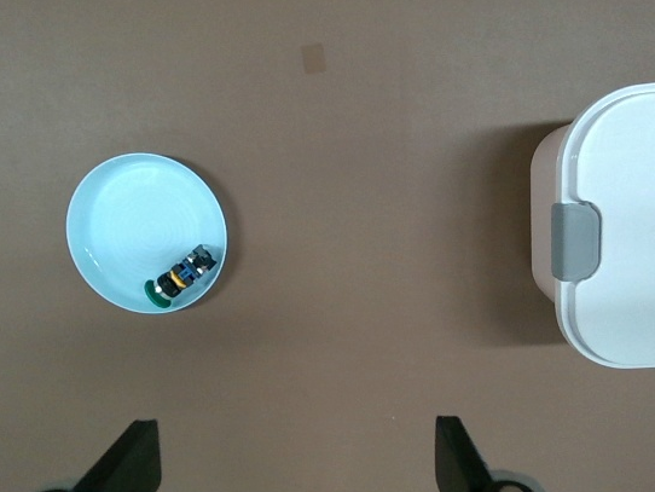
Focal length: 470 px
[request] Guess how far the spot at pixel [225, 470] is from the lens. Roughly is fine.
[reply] Depth: 60 cm.
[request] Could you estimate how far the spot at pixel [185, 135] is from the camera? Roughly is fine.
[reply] Around 53 cm.
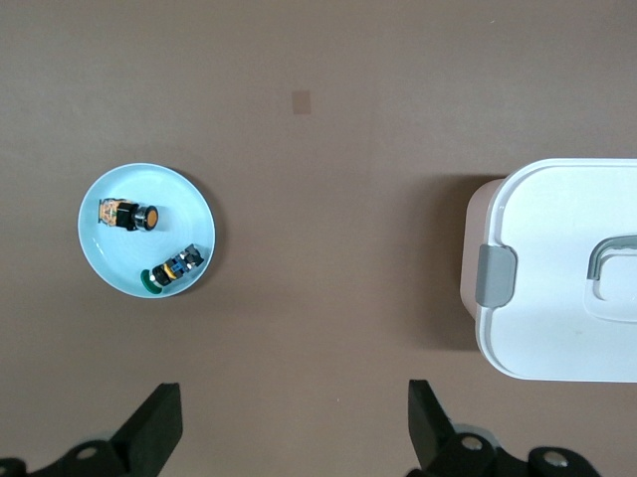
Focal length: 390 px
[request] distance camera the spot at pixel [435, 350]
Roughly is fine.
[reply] That's 57 cm.
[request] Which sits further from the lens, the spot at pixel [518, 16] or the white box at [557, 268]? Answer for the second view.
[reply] Farther: the spot at pixel [518, 16]
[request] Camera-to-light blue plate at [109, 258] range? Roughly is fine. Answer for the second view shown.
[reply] It's 54 cm away.
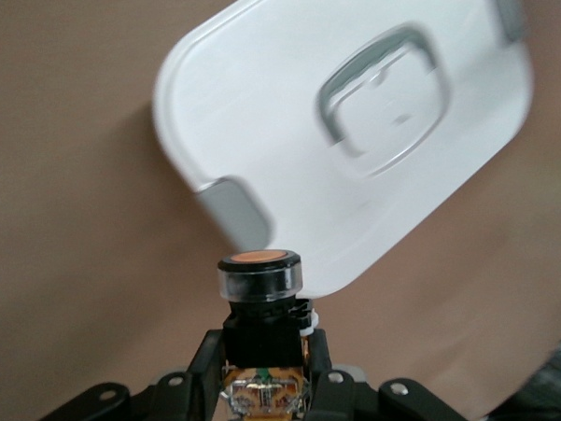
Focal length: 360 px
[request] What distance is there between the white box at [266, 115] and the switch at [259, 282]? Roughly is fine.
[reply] About 17 cm.
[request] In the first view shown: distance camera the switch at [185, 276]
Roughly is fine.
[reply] Looks like 51 cm.
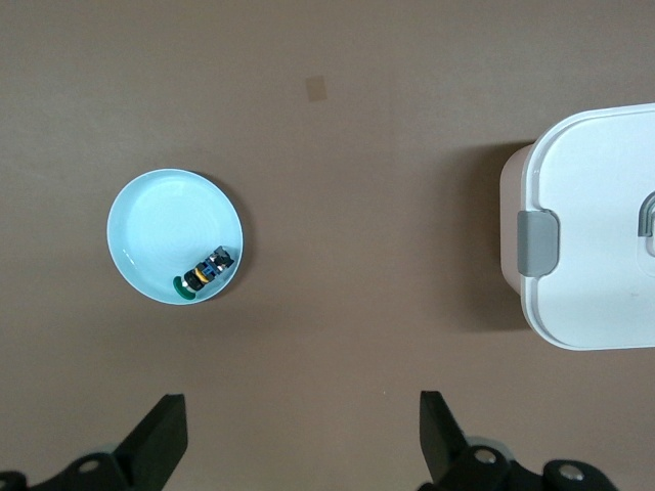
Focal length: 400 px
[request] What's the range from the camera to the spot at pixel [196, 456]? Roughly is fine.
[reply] The camera is 61 cm from the spot at pixel [196, 456].
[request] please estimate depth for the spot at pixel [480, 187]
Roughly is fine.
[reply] Somewhere near 52 cm.
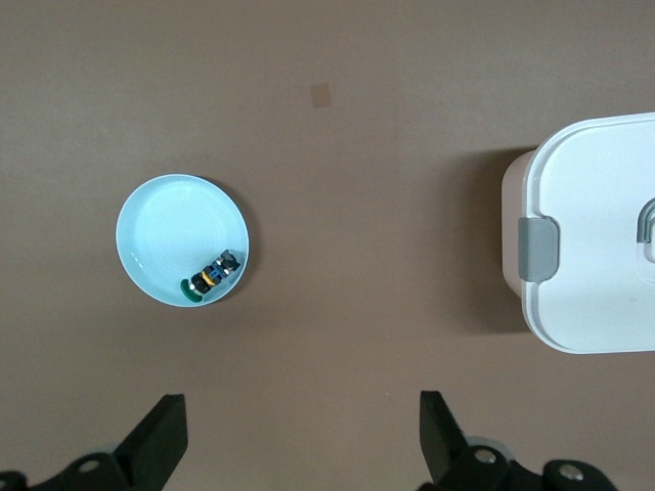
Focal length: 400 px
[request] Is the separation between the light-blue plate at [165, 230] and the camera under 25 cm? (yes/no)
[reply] no
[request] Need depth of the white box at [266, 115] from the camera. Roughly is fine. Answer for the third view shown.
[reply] Approximately 27 cm.
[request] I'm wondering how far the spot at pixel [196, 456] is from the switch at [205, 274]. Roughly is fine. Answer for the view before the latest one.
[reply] About 31 cm.
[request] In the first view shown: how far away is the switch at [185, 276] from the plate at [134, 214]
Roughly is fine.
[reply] Best guess: 10 cm.
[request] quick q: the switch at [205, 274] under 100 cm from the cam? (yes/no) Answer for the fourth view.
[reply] yes
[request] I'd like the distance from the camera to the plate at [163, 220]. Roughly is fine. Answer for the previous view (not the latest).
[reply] Looks like 54 cm.
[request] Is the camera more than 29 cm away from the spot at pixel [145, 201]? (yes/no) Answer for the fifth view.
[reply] yes
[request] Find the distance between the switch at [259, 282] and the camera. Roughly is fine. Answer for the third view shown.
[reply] Roughly 14 cm.
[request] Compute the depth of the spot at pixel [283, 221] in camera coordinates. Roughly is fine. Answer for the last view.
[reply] The camera is 55 cm from the spot at pixel [283, 221].
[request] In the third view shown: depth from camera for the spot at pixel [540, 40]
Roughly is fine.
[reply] The camera is 53 cm from the spot at pixel [540, 40].
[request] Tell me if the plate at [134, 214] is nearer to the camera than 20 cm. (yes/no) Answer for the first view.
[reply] no
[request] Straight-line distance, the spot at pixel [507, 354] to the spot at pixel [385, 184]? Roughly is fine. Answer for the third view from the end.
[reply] About 60 cm.
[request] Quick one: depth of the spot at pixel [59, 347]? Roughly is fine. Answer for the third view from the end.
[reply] Maybe 38 cm.
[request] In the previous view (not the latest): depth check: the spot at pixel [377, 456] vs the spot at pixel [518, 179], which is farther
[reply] The spot at pixel [377, 456] is further.
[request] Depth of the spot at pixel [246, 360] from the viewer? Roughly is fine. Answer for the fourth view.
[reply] About 58 cm from the camera.
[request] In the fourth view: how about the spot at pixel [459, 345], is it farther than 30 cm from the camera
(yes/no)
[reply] yes
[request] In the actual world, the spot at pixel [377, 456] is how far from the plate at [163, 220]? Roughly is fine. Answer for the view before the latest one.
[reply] It comes to 47 cm.
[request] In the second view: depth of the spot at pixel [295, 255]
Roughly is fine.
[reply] 54 cm or so.
